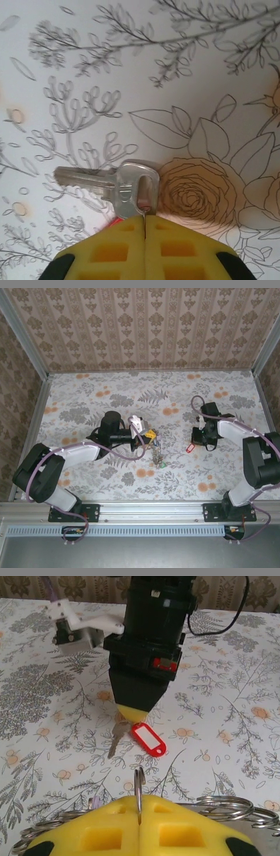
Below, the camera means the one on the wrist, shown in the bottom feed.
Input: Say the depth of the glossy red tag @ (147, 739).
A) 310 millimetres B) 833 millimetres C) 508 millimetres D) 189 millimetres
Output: A)
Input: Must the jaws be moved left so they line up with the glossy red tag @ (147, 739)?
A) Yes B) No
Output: B)
